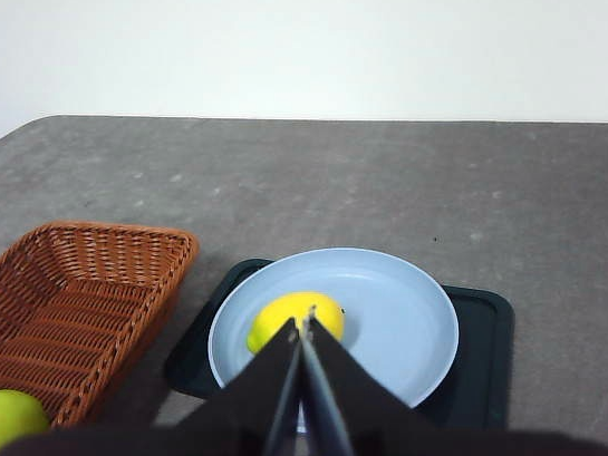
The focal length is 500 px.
Please give distance of the black tray at pixel (x=482, y=352) from the lemon at pixel (x=298, y=303). Use inches.
Answer: approximately 5.9 inches
Please give distance of the basket at pixel (x=70, y=303) from the spot at (x=326, y=145). Use inches.
Answer: approximately 16.1 inches
Please give distance of the spot at (x=1, y=105) from the plate at pixel (x=404, y=314). Use inches.
Answer: approximately 37.6 inches
Please give distance of the spot at (x=370, y=391) from the spot at (x=46, y=303). Use inches.
Answer: approximately 20.1 inches
